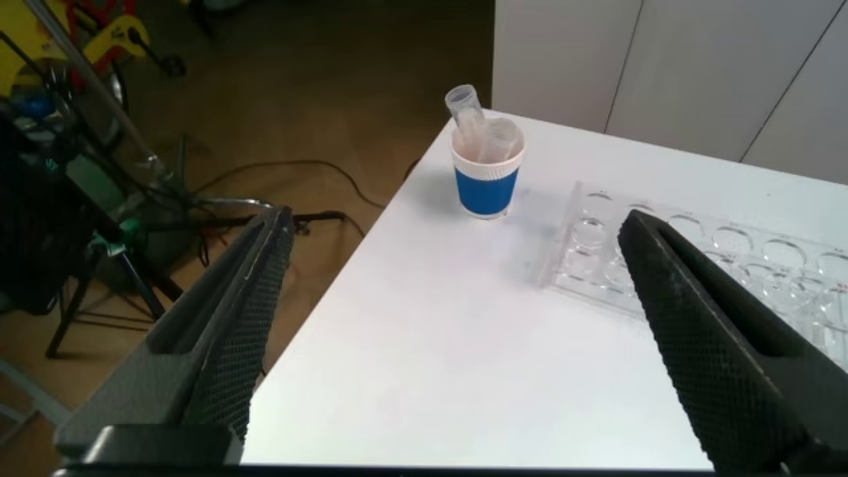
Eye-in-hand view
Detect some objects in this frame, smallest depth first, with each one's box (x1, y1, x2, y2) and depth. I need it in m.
- clear plastic well tray: [545, 183, 848, 368], 0.331 m
- clear plastic tube: [445, 85, 486, 159], 0.421 m
- blue and white paper cup: [450, 130, 526, 220], 0.445 m
- clear plastic tube: [477, 118, 519, 164], 0.450 m
- metal tripod stand: [24, 0, 344, 358], 0.835 m
- white cabinet: [743, 8, 848, 184], 1.068 m
- white cabinet: [607, 0, 841, 160], 1.153 m
- white cabinet: [493, 0, 640, 131], 1.185 m

